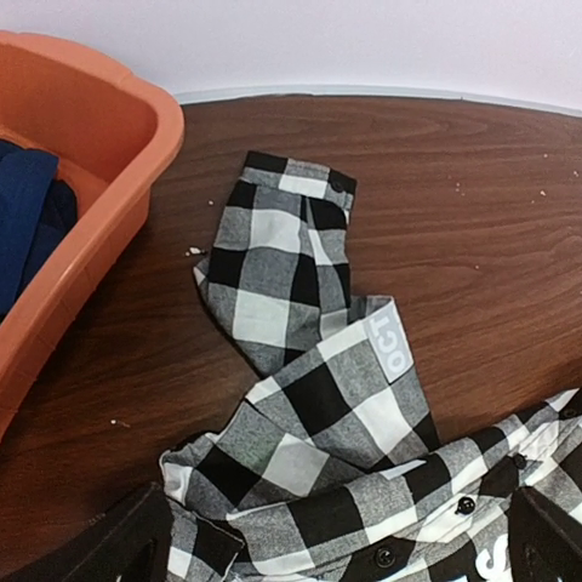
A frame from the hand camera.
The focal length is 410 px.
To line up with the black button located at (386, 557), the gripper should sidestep right.
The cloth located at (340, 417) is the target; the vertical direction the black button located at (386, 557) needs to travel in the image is up.
